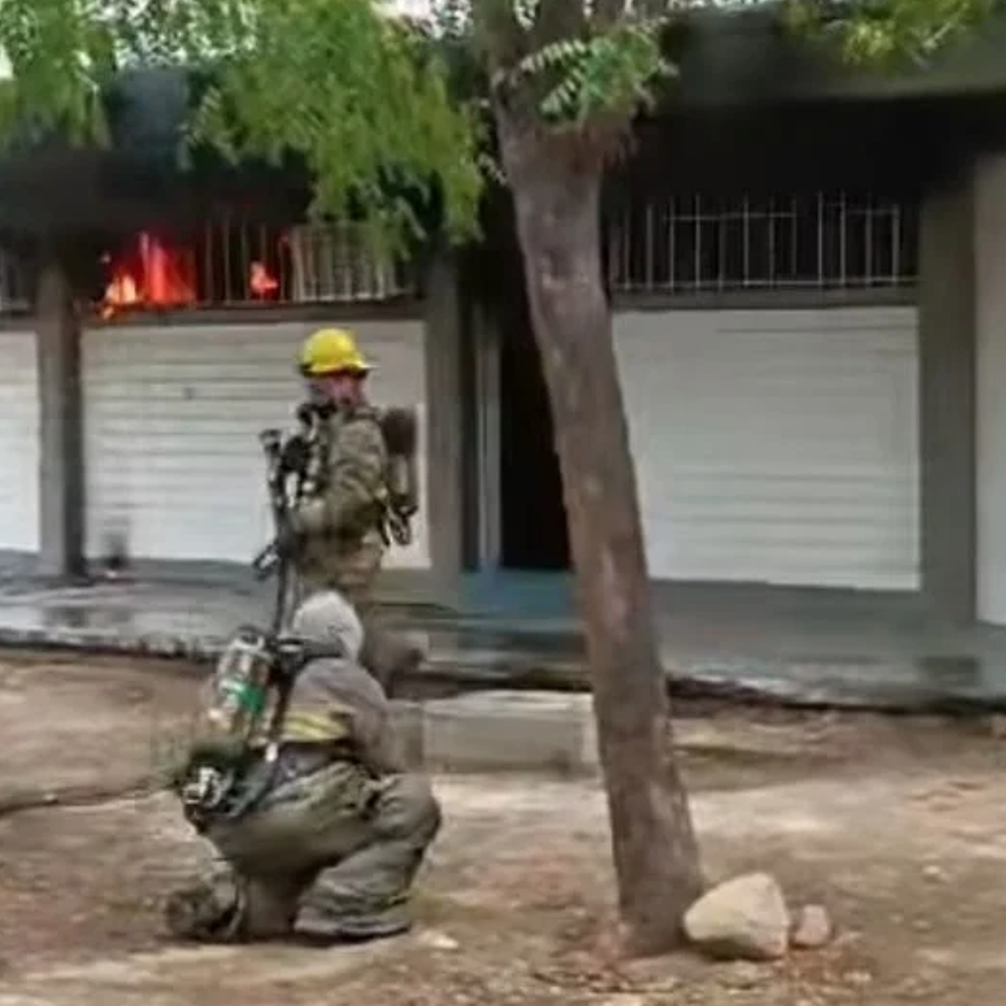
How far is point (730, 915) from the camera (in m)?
6.90
